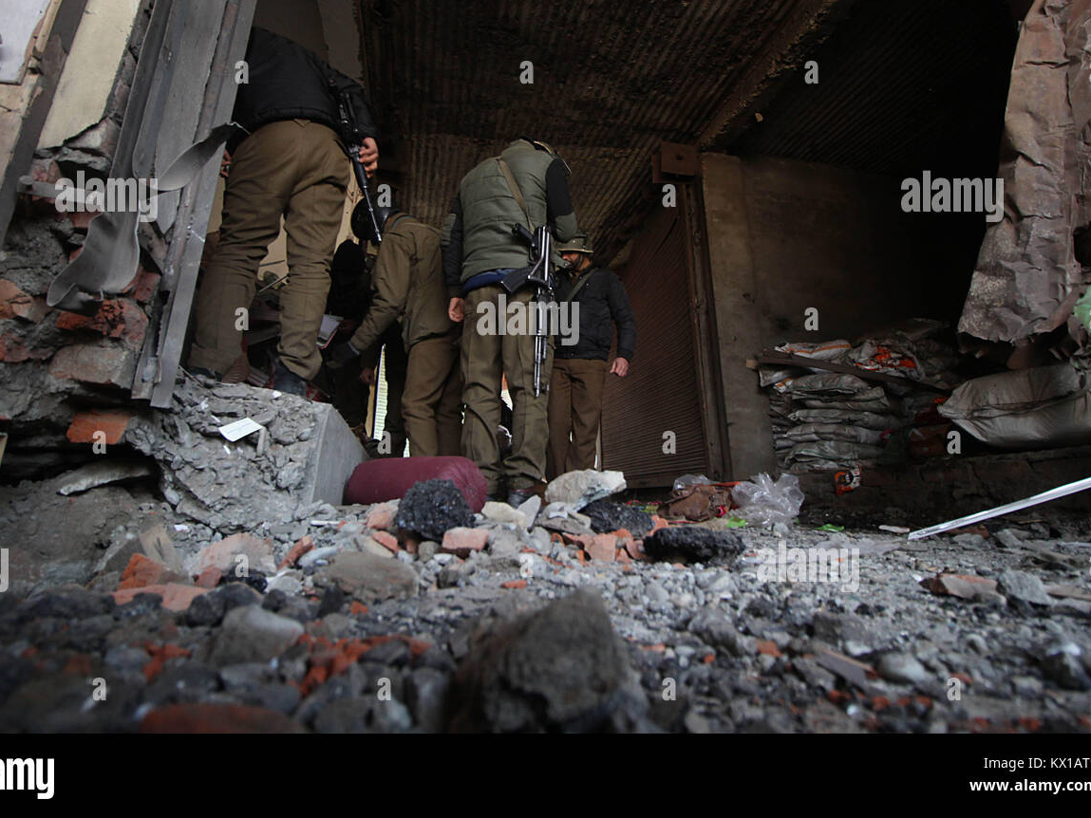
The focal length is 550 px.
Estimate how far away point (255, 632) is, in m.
0.80
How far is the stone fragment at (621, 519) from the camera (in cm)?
197.4
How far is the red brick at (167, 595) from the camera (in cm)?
103.2
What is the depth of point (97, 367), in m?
1.43
